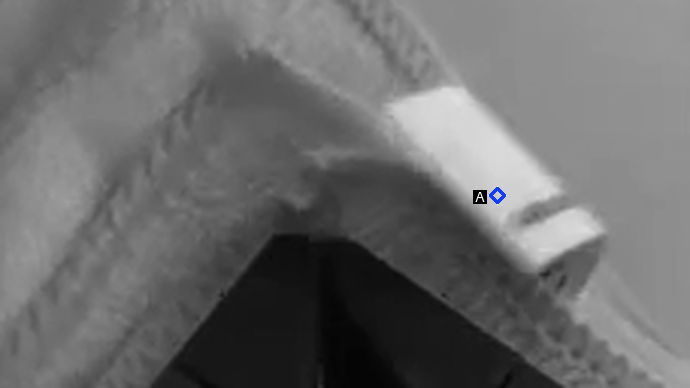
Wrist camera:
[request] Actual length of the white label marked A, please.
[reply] 2.9 centimeters
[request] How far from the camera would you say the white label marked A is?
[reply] 11.2 centimeters
